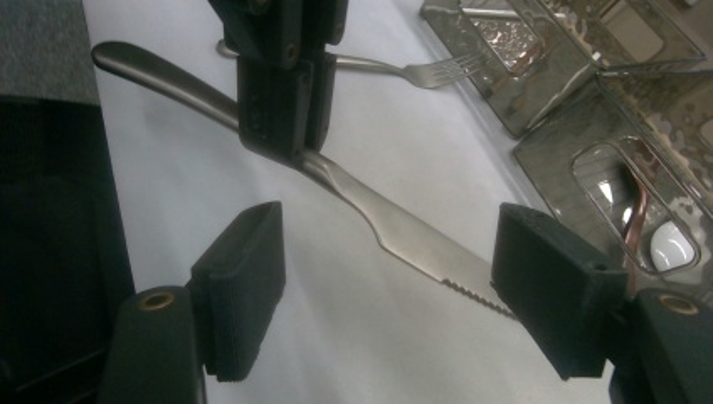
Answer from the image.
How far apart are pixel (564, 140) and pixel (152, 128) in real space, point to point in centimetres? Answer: 24.3 cm
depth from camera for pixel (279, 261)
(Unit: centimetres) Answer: 9.3 cm
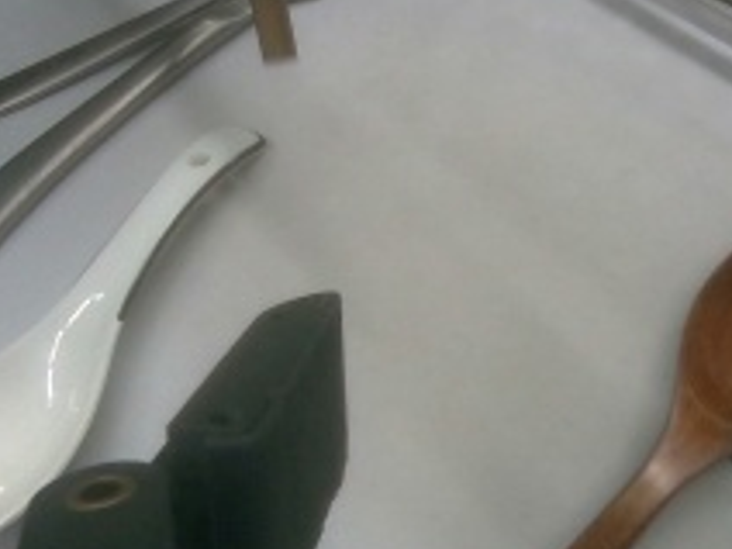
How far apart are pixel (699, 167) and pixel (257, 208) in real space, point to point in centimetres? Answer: 12.2 cm
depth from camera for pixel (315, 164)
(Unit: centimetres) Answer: 22.1 cm
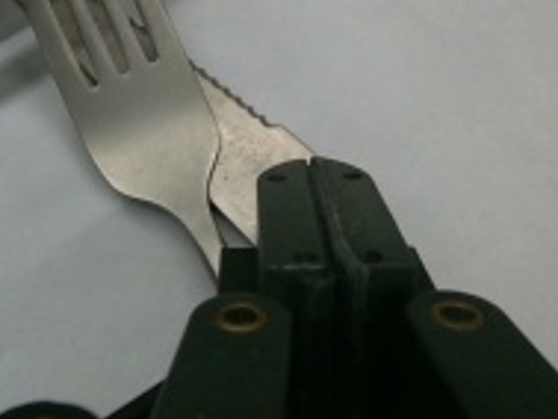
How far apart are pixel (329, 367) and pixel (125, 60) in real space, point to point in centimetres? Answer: 7.4 cm
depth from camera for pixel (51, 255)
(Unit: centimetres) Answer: 11.2 cm
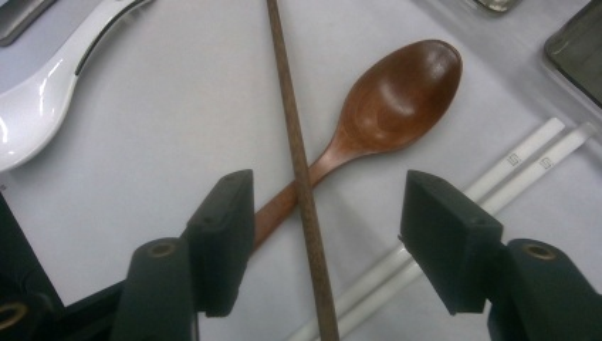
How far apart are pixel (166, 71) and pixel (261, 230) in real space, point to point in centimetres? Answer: 10.2 cm
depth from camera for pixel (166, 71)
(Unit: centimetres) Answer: 16.6 cm
